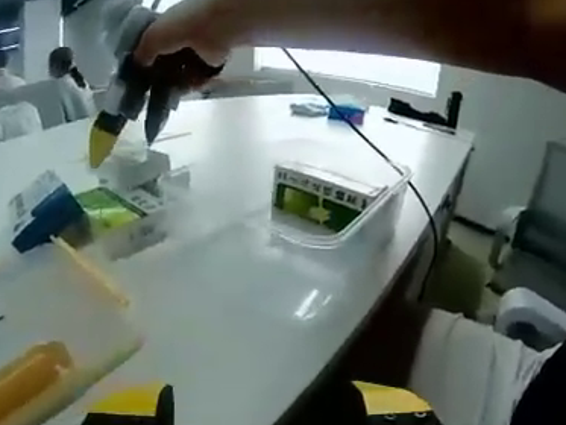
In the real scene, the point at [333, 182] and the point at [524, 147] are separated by 207 centimetres, point to point.
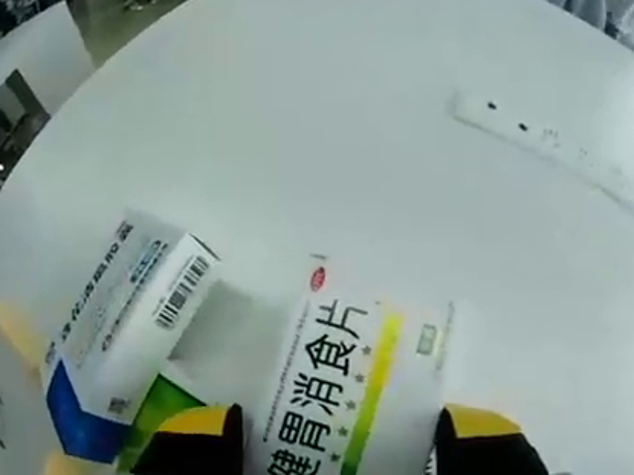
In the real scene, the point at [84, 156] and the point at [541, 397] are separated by 41 centimetres, point to point.
